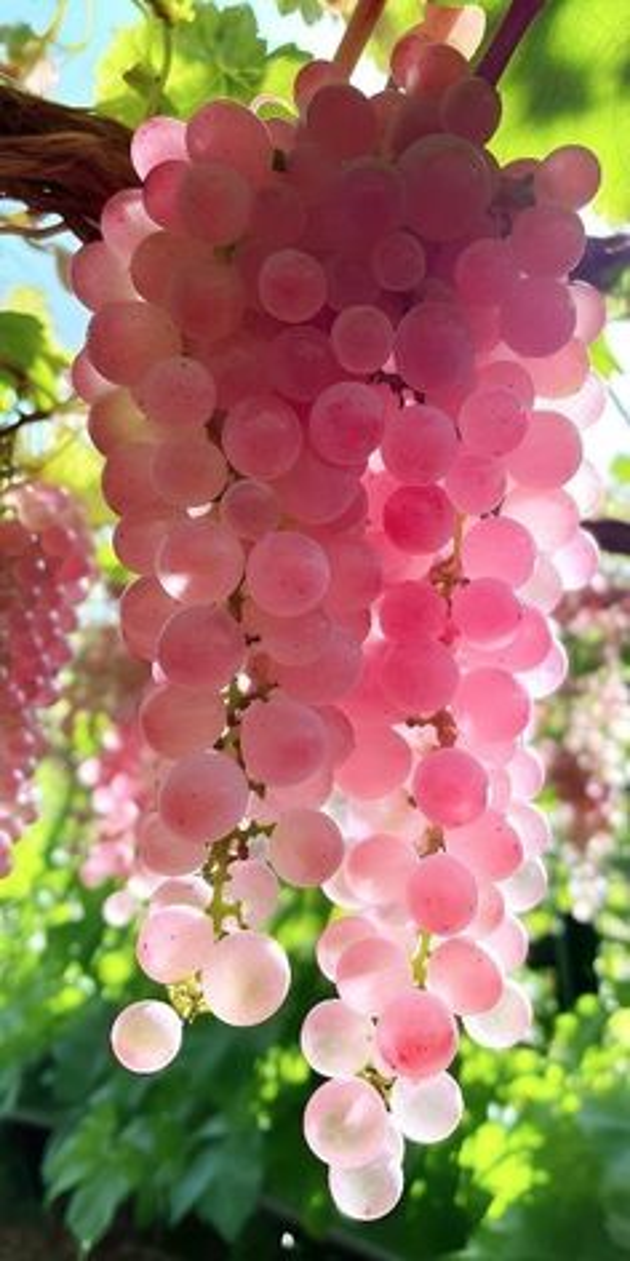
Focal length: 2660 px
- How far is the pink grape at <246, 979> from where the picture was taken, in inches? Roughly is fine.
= 22
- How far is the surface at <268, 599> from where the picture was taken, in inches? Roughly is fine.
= 22
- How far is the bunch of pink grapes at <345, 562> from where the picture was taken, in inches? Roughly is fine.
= 23
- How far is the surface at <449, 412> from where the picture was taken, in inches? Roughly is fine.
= 23
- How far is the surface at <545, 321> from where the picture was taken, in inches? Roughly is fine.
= 24
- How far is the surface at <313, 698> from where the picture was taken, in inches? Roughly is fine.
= 22
